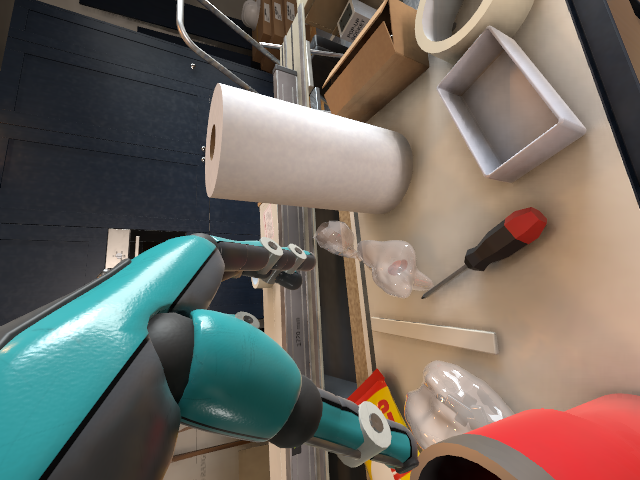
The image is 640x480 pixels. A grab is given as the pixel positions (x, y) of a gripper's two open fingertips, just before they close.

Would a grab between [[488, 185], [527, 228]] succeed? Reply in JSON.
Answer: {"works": false, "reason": "finger_hits_object"}

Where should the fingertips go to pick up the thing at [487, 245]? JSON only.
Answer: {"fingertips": [[465, 246], [488, 282]]}

